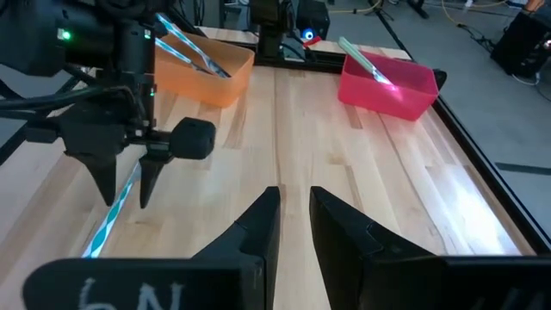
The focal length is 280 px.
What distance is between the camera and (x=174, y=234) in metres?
0.331

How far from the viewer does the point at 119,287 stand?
3.3 centimetres

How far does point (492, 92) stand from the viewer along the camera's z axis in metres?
2.511

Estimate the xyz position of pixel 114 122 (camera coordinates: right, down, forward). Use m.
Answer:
(-0.136, -0.025, 0.236)

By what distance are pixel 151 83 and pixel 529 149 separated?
2.569 m

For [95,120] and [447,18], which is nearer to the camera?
[95,120]

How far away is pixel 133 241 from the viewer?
319 mm

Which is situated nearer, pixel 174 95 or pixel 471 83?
pixel 174 95

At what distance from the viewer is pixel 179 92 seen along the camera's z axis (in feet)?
1.724

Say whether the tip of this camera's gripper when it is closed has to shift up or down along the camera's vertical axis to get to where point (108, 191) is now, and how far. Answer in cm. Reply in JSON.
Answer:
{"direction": "down", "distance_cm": 2.7}

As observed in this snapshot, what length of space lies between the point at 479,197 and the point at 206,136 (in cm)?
42.5

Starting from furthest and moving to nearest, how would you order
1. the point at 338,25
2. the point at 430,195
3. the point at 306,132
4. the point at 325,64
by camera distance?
the point at 338,25 > the point at 325,64 > the point at 306,132 > the point at 430,195

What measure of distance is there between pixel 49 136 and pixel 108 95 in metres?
0.084

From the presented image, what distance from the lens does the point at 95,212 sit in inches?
13.30

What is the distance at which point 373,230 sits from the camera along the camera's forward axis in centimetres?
7.0

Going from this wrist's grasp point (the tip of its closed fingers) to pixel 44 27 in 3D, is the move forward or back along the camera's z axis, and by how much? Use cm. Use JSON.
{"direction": "forward", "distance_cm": 8.6}

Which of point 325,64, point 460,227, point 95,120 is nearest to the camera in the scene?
point 95,120

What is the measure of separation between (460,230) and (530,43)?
3.378 m

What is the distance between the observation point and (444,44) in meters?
3.220

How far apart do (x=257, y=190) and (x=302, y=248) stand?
10.1 cm

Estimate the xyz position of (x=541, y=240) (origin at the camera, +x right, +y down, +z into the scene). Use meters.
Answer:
(0.359, 0.118, 0.369)

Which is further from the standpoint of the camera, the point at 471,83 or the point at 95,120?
the point at 471,83

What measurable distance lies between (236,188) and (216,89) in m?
0.200

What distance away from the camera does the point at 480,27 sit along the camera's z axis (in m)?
3.625

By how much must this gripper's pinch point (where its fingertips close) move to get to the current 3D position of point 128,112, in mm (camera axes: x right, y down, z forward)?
(-141, -55, 142)

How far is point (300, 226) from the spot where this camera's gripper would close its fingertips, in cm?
26.3

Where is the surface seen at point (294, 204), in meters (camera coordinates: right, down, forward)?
(0.030, 0.072, 0.383)
